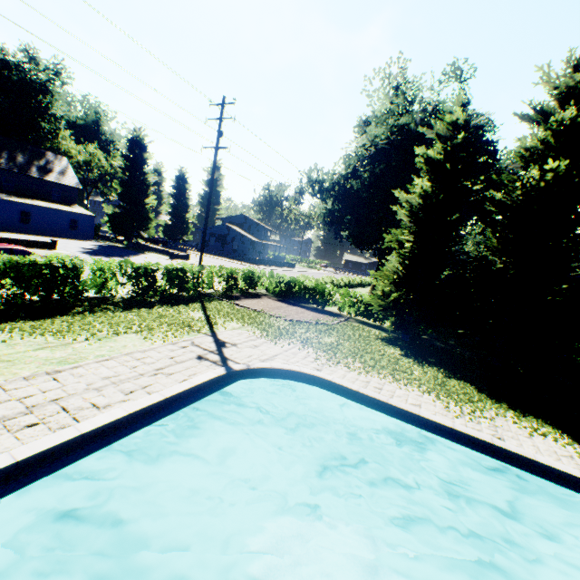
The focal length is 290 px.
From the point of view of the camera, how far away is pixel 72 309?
34.9ft

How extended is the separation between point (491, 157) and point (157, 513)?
39.2 meters

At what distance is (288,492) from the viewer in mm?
8055

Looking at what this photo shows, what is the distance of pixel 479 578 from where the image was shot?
641 centimetres

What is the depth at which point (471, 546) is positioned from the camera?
283 inches

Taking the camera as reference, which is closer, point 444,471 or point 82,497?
point 82,497

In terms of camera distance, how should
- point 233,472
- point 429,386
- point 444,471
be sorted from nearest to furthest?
point 444,471
point 233,472
point 429,386

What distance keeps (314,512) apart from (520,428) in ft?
20.0

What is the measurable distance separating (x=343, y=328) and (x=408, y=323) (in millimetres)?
3288

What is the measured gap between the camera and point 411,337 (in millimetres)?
13836

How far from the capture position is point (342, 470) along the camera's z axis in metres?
8.80

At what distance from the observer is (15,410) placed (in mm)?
5129

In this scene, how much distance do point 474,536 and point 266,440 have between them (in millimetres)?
5914

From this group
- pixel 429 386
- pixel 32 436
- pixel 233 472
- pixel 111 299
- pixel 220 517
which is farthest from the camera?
pixel 111 299

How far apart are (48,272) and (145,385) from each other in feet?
22.9

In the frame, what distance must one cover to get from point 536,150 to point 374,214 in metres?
17.4

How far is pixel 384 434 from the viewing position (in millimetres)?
8172

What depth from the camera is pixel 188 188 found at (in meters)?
58.2

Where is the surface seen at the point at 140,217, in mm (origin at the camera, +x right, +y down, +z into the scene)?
(-20591, -10015, 39812)

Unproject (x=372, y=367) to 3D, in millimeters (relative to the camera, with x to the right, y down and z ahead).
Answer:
(3058, 2858, 10695)

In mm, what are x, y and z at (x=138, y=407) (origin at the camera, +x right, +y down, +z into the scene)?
(-3024, 2338, 5777)

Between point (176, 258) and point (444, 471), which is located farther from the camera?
point (176, 258)

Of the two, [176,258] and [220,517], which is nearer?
[220,517]
